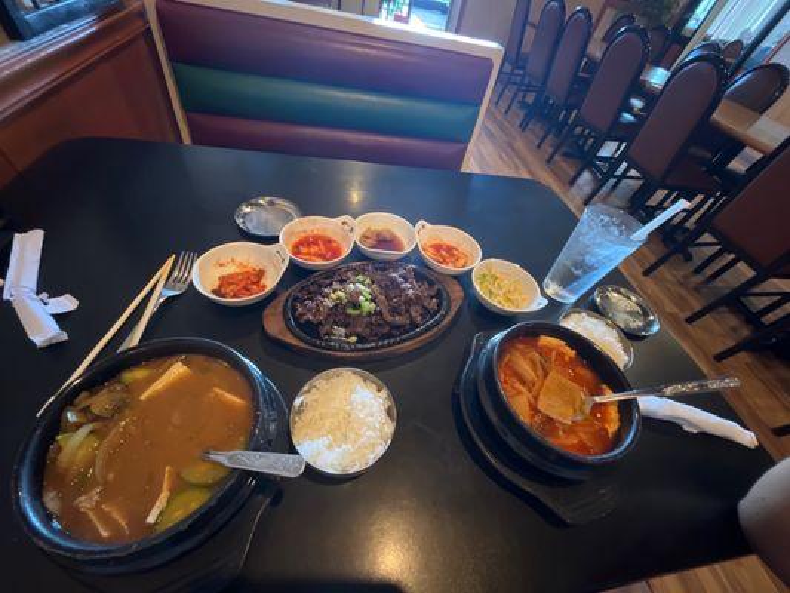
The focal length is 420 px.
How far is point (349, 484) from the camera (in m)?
0.321
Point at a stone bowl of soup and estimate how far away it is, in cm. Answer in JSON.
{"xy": [144, 457], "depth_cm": 27.5}
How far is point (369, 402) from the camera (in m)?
0.358
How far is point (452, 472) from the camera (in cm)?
33.5
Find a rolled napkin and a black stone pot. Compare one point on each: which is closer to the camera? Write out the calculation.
Rolled napkin: at (695, 420), depth ~ 38.8 cm
Black stone pot: at (181, 531), depth ~ 23.3 cm
Depths: 23.3 < 38.8
Answer: black stone pot
